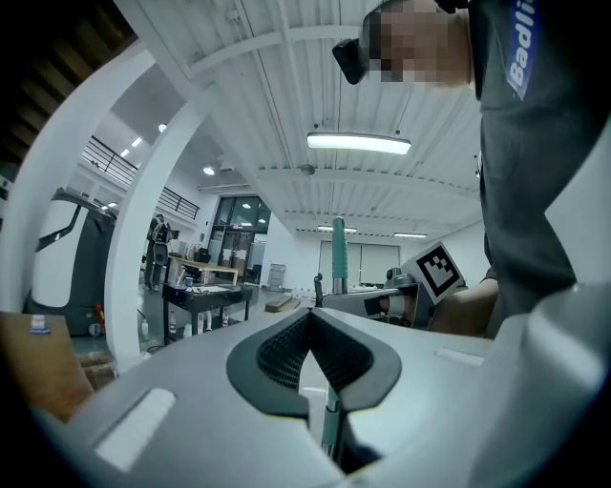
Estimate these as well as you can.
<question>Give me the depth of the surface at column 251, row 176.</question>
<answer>Roughly 2.24 metres</answer>
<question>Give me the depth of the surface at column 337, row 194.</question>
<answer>Roughly 3.03 metres</answer>
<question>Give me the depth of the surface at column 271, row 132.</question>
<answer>Roughly 1.62 metres</answer>
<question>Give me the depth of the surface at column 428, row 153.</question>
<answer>Roughly 1.51 metres</answer>
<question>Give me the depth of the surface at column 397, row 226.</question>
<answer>Roughly 3.83 metres</answer>
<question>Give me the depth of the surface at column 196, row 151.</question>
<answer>Roughly 4.42 metres</answer>
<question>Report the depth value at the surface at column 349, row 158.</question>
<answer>Roughly 1.96 metres</answer>
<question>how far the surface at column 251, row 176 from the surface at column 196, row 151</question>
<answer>Roughly 4.89 metres</answer>
